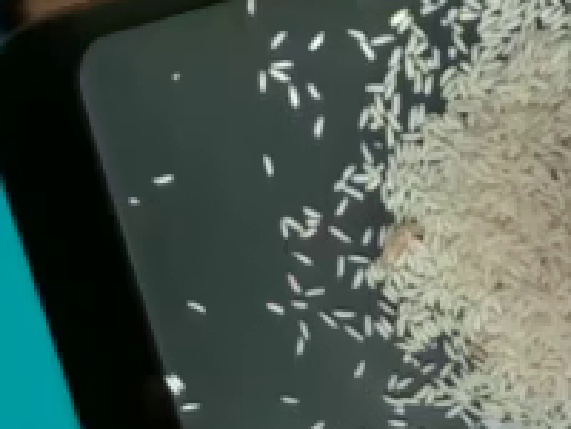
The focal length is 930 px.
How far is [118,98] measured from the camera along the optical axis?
0.921 ft

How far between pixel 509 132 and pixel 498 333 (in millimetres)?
58

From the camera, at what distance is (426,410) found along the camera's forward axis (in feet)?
0.95

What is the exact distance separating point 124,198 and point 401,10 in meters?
0.10

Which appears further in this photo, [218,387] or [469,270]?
[218,387]

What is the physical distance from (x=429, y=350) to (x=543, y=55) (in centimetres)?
9.1

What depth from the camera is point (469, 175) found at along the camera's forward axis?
0.855ft

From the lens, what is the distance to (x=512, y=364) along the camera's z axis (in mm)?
275

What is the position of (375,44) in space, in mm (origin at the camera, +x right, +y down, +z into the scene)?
(24, -47, 256)

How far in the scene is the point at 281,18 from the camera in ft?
0.86

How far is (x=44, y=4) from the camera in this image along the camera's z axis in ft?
0.92

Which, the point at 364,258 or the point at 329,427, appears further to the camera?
the point at 329,427

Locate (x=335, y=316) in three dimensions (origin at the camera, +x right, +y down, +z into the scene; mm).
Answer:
(14, 30, 287)

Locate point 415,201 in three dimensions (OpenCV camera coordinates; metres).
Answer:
(0.036, -0.004, 0.268)

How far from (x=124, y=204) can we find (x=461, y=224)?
103 mm

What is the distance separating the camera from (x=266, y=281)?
0.29 m

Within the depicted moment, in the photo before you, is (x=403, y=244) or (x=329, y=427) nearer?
(x=403, y=244)

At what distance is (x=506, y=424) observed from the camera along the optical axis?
28.4cm

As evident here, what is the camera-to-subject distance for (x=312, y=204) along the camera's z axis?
0.28m

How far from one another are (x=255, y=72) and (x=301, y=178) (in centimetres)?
3.4

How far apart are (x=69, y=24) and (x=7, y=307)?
0.11 meters
